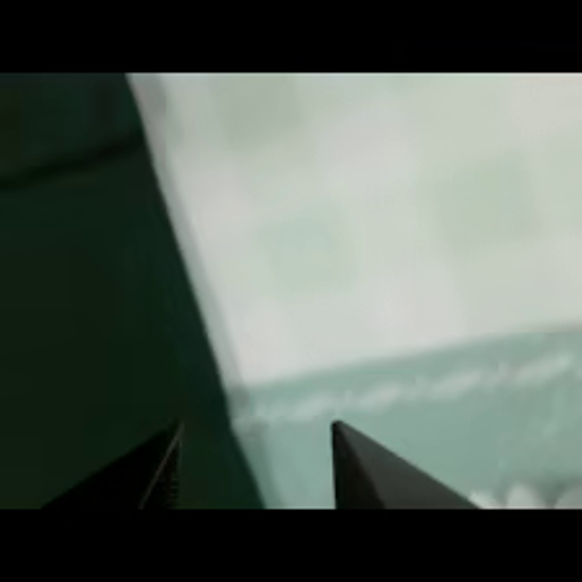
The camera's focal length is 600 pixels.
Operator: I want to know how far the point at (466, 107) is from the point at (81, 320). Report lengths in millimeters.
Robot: 220 mm
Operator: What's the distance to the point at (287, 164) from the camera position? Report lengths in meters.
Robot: 0.286 m
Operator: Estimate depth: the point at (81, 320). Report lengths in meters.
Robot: 0.330 m
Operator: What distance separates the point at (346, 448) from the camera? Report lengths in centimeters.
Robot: 17.5 cm
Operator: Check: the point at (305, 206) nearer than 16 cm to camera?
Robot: No
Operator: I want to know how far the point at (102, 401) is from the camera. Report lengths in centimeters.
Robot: 33.3 cm
